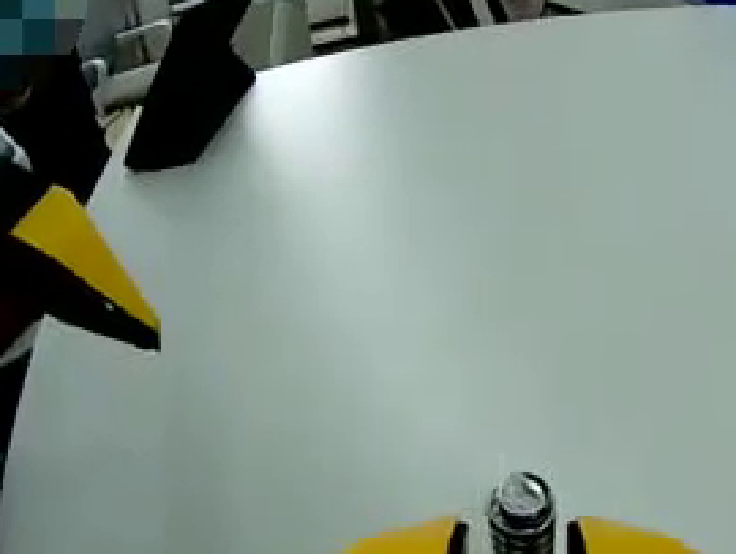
1. Depth of the spring at [524, 538] from the viewer? Answer in a sentence.
It's 11.5cm away.
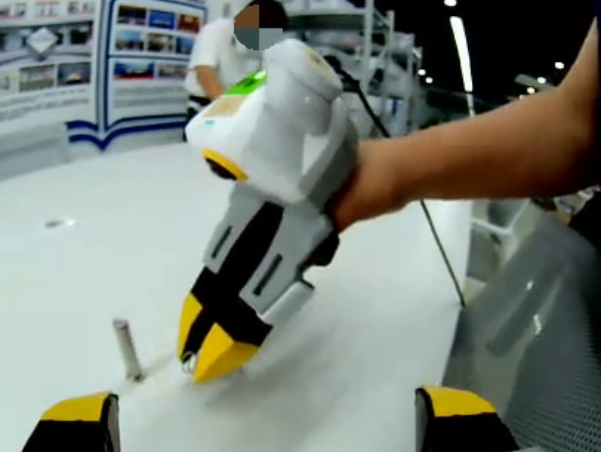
2. Depth of the pin at [126, 351] from the viewer? Answer in a sentence.
It's 18.6cm away.
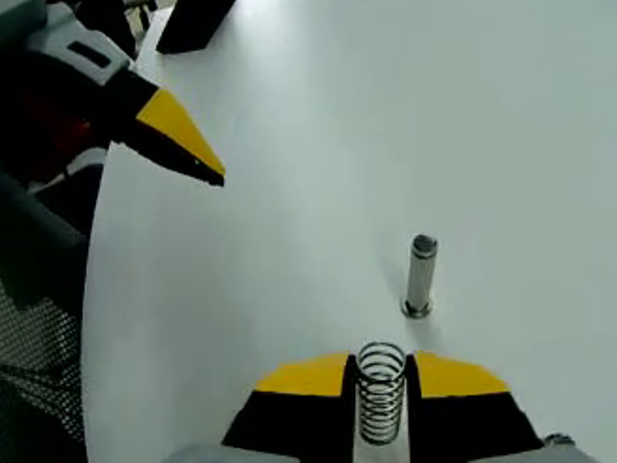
3. Depth of the pin at [420, 275] from the viewer? Answer in a sentence.
It's 17.5cm away.
